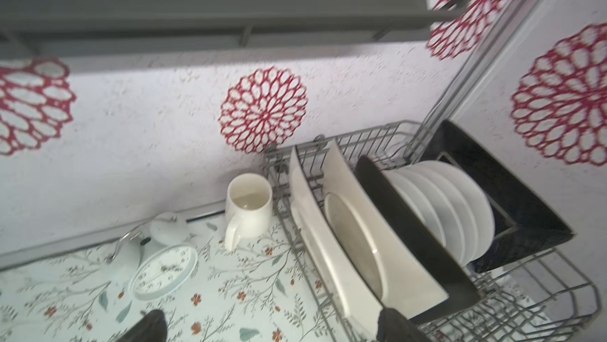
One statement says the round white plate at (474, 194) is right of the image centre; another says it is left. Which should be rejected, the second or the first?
The second
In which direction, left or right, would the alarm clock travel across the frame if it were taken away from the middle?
Left
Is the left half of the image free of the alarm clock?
No
